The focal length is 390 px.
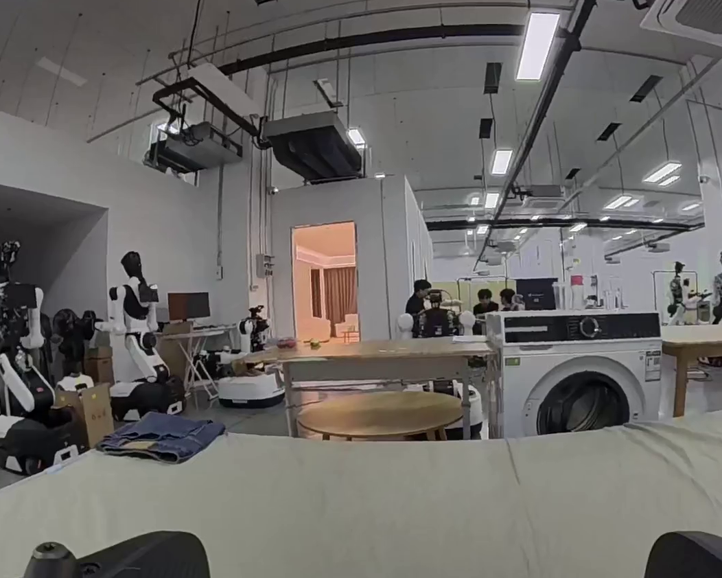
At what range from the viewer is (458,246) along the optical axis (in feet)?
25.745

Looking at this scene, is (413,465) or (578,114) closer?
(413,465)

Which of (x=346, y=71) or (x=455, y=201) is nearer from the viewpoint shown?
(x=346, y=71)

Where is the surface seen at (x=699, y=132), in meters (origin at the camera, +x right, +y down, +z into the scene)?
(5.659, -3.033, 4.765)

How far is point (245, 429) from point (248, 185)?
4327 mm

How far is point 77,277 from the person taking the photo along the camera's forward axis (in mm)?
4320

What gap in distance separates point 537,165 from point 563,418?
829.1cm

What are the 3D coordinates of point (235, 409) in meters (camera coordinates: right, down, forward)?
(-1.274, 1.155, 3.665)

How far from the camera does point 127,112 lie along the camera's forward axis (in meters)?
5.634

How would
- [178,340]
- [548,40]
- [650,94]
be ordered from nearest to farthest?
[548,40] < [178,340] < [650,94]

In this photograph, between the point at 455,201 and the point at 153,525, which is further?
the point at 455,201

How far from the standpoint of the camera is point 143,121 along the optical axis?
5668mm

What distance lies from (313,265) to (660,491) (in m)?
6.754

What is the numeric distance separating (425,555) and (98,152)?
17.881 ft

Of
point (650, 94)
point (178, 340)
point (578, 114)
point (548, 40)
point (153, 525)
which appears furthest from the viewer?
point (578, 114)

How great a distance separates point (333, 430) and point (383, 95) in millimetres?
7236

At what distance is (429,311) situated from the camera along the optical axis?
2.663 m

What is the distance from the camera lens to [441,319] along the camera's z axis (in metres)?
2.615

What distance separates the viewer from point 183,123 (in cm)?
493.9

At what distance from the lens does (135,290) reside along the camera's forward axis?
3.282m

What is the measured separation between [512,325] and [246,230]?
552.2 centimetres

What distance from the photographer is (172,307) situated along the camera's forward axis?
484.2 cm

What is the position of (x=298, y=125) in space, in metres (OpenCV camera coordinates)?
(-0.909, -2.259, 5.159)
